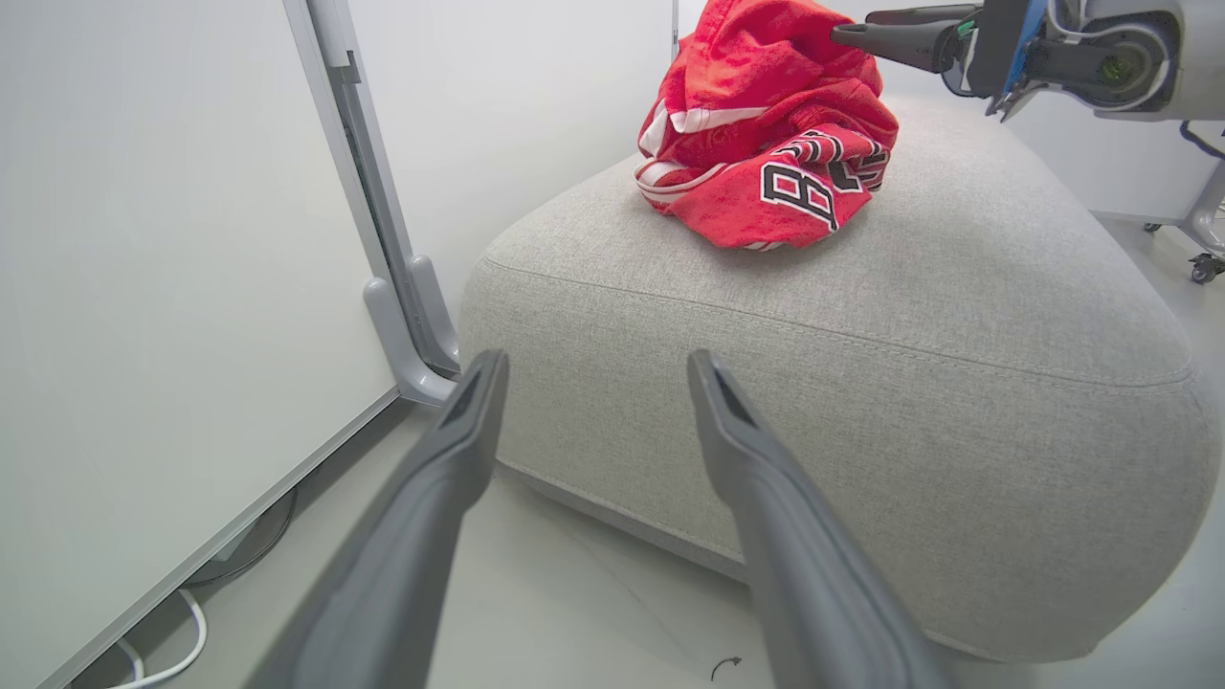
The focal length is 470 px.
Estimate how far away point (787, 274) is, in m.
0.319
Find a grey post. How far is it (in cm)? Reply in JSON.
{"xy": [390, 246], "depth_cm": 63.6}
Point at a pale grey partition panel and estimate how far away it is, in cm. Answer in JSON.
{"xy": [143, 288], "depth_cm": 39.3}
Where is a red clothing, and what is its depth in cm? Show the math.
Position in the image: (766, 134)
Endpoints: (664, 78), (883, 176)
Span in the image = sqrt((883 - 664)^2 + (176 - 78)^2) = 240 px
Actual span ≈ 17.3 cm
Distance from the camera = focal length * actual span / span in the image = 470 * 17.3 / 240 = 33.9 cm
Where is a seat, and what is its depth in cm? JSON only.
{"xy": [861, 345], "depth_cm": 28.1}
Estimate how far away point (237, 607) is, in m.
0.494
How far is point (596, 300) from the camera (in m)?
0.361
